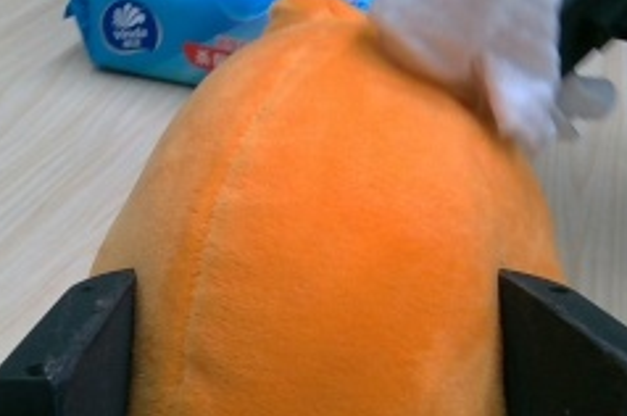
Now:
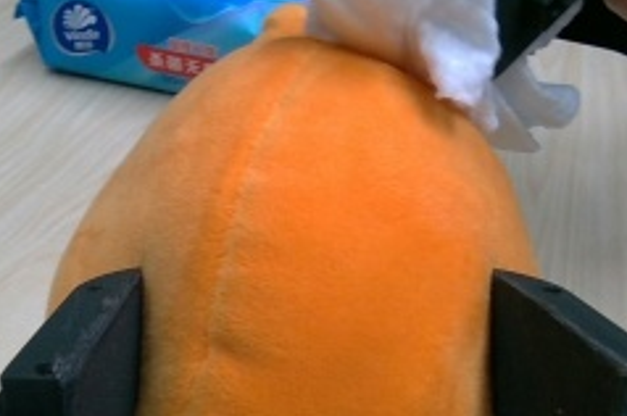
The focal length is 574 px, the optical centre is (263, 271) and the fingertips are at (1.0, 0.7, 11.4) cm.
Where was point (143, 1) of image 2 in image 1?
[192, 0]
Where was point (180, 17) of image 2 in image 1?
[227, 15]
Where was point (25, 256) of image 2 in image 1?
[83, 246]
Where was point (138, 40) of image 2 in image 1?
[186, 38]
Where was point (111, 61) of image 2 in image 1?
[158, 59]
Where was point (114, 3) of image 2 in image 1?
[163, 2]
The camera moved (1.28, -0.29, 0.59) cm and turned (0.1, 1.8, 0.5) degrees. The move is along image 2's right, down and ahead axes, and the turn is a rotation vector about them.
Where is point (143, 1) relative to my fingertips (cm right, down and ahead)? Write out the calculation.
Match in image 1: (192, 0)
Lens distortion: small
Corrected for the turn = (192, 0) rotated by (-0.1, -1.8, -0.5) degrees = (171, 1)
Parallax in x = 171 - 143 = 28 px
Pixels from centre = 171 - 263 = -92 px
Depth = (focal length × move right - pixels from centre × move ahead) / parallax = (574 × 1.28 - (-92) × 0.59) / 28 = (734.72 - (-54.28)) / 28 = 789 / 28 = 28.2 cm
Right of the camera = (x - centre x) × depth / focal length = (143 - 263) × 28.2 / 574 = -5.9 cm
Down from the camera = (y - centre y) × depth / focal length = (1 - 271) × 28.2 / 574 = -13.3 cm
From the fingertips = (right, down, depth) - fingertips = (-5.9, -13.3, 28.2) - (1.0, 0.7, 11.4) = (-6.9, -14.0, 16.8) cm
If I closed now, would that point be between the fingertips? no
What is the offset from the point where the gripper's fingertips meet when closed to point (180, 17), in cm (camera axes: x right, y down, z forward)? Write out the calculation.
Match in image 1: (227, 15)
Lens distortion: small
Corrected for the turn = (227, 15) rotated by (-0.1, -1.8, -0.5) degrees = (207, 16)
Parallax in x = 207 - 180 = 27 px
Pixels from centre = 207 - 263 = -56 px
Depth = (focal length × move right - pixels from centre × move ahead) / parallax = (574 × 1.28 - (-56) × 0.59) / 27 = (734.72 - (-33.04)) / 27 = 767.76 / 27 = 28.4 cm
Right of the camera = (x - centre x) × depth / focal length = (180 - 263) × 28.4 / 574 = -4.1 cm
Down from the camera = (y - centre y) × depth / focal length = (17 - 271) × 28.4 / 574 = -12.6 cm
From the fingertips = (right, down, depth) - fingertips = (-4.1, -12.6, 28.4) - (1.0, 0.7, 11.4) = (-5.1, -13.3, 17.0) cm
If I closed now, would that point be between the fingertips? no
